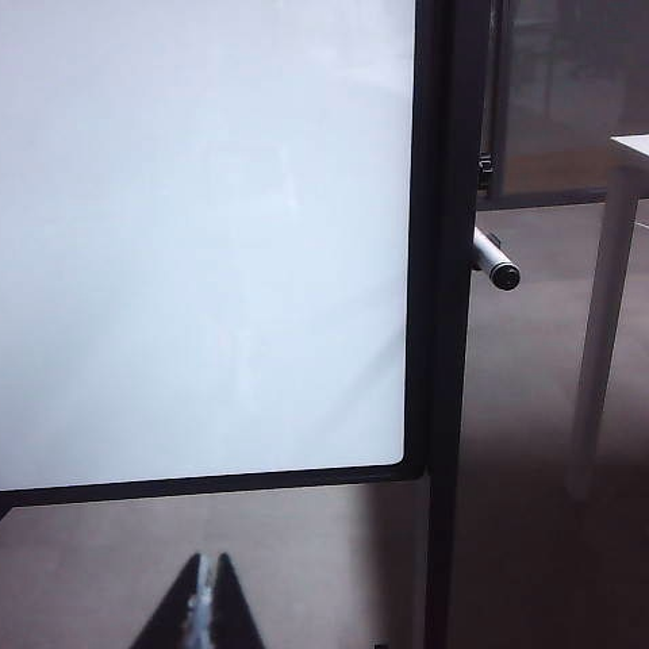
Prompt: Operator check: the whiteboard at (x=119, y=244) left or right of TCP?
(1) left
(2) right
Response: 1

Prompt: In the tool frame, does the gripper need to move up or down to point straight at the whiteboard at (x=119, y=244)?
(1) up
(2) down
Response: 2

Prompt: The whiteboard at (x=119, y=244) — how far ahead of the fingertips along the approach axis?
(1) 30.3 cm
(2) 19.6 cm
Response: 1

